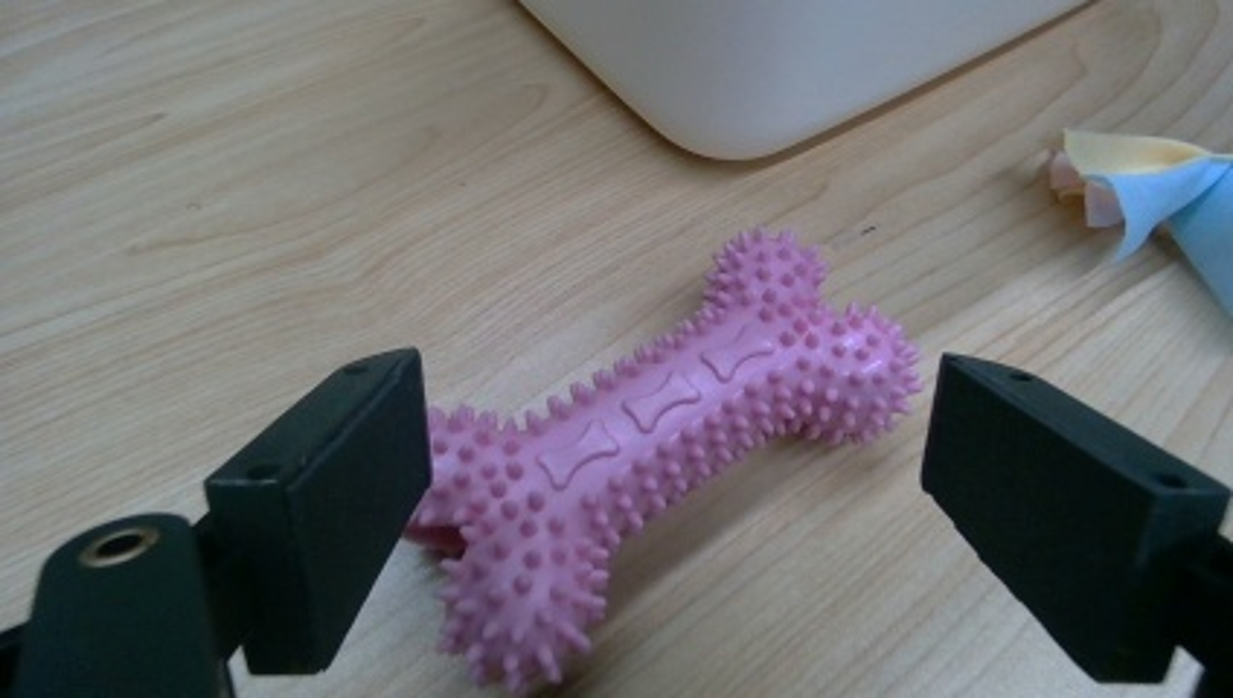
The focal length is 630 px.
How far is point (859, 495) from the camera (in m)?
0.151
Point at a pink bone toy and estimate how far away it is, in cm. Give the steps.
Location: (772, 367)
Edges: (448, 582), (817, 298)
Size in pixels = sqrt((817 - 448)^2 + (582 - 298)^2) = 466 px
Real size: about 9.8 cm
Depth = focal length * real size / size in pixels = 630 * 9.8 / 466 = 13.2 cm
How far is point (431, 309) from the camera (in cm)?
17.7
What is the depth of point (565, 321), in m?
0.176
